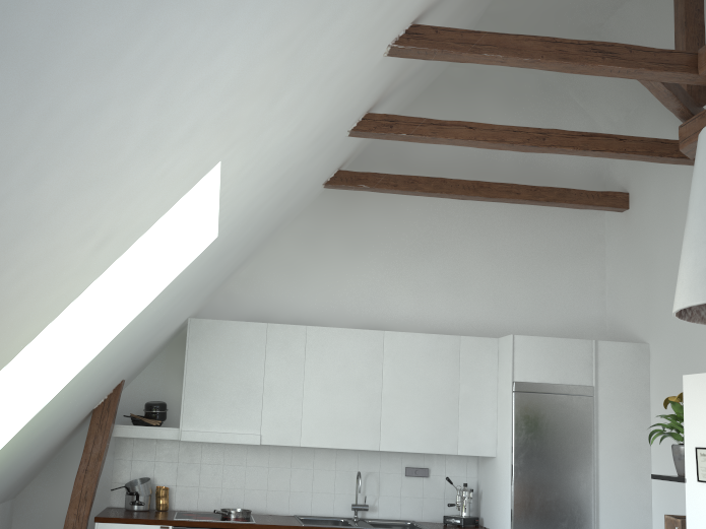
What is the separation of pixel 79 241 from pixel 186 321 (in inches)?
164

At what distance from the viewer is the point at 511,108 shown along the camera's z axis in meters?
7.94

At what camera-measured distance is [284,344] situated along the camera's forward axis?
22.4 feet

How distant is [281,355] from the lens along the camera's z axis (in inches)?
267

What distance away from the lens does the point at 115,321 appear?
4682 mm

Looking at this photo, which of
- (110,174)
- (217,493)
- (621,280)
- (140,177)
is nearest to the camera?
(110,174)

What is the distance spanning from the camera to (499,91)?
26.1ft

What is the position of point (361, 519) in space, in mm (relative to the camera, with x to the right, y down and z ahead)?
(61, 1997, 7087)

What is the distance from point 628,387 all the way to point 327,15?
4.73 meters

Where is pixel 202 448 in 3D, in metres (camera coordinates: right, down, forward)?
(-1.18, 1.44, 7.03)

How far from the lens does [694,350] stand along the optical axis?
6318 mm

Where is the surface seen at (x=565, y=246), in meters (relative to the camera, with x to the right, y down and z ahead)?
(1.81, -0.16, 7.79)

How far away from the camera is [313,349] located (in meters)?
6.84

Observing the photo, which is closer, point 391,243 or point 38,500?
point 38,500

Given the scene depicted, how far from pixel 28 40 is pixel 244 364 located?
5362mm

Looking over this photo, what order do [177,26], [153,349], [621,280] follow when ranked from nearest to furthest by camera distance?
[177,26] < [153,349] < [621,280]

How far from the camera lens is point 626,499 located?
6.72m

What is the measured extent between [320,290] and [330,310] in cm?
18

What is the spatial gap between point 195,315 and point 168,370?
0.50 m

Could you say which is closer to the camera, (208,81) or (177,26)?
(177,26)

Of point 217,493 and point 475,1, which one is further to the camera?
point 217,493

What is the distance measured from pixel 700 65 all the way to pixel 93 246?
3342mm

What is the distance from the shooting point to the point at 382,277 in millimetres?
7495
